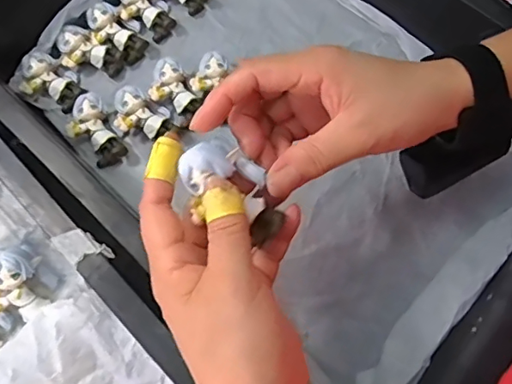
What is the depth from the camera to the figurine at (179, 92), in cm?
43.1
